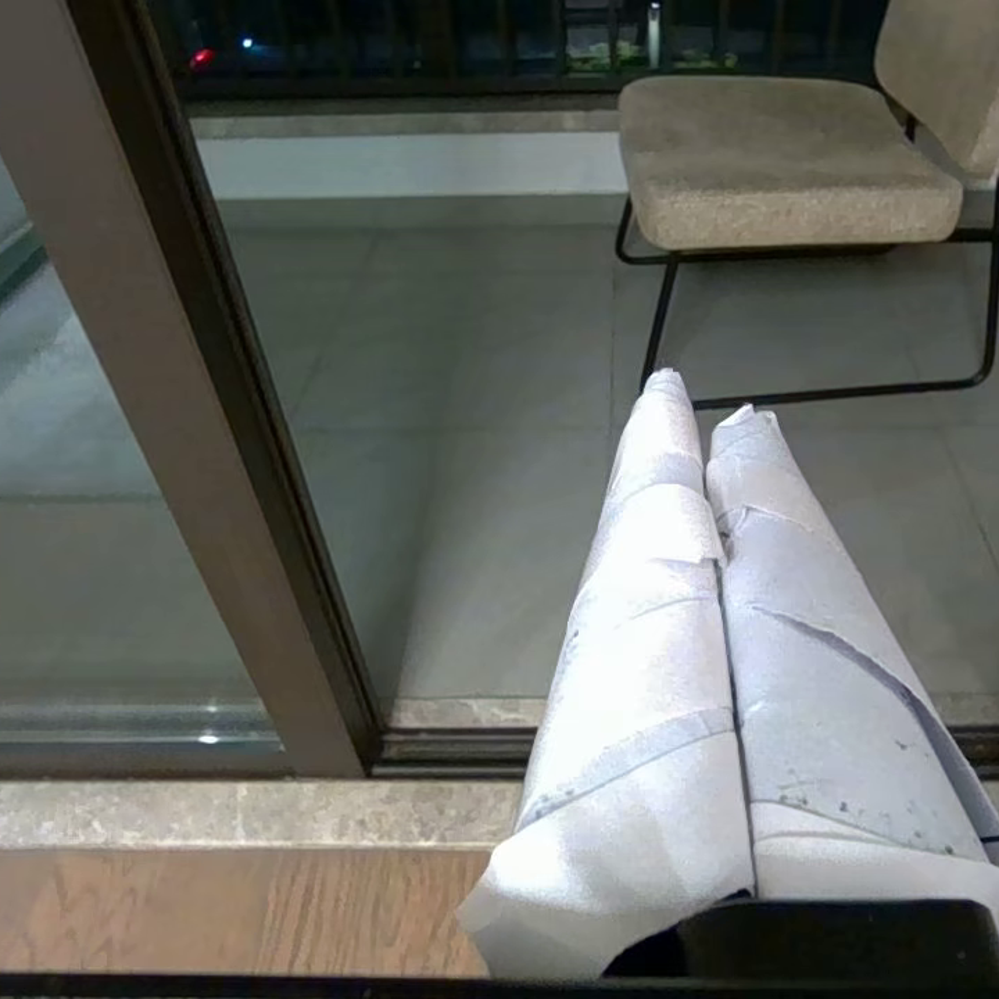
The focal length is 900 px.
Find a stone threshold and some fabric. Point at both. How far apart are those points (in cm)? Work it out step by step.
Stone threshold: pixel (21, 813), depth ≈ 104.4 cm
Fabric: pixel (767, 161), depth ≈ 148.9 cm
Gap across the image ≈ 133.2 cm
Depth gap = 148.9 − 104.4 = 44.5 cm
Straight-line distance = √(gap across the image² + depth gap²) = √(133.2² + 44.5²) = 140.4 cm
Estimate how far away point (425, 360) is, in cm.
178.1
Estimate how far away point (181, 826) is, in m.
1.03
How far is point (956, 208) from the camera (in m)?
1.42
